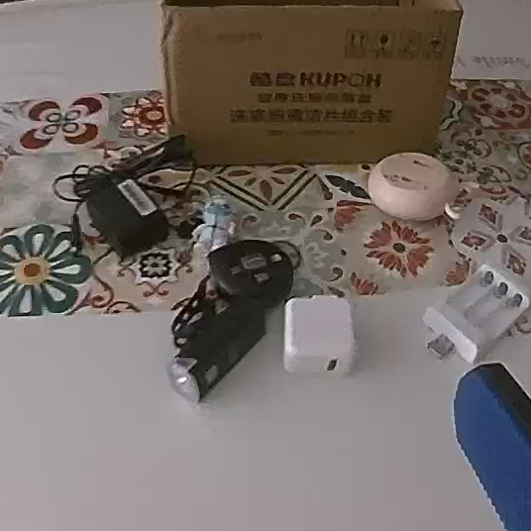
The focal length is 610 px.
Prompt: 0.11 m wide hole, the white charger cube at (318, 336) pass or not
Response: Yes

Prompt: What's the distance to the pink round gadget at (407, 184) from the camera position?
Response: 0.447 m

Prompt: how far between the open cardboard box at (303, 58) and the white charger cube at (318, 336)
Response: 0.210 m

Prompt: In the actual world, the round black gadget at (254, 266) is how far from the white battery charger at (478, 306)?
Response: 0.162 m

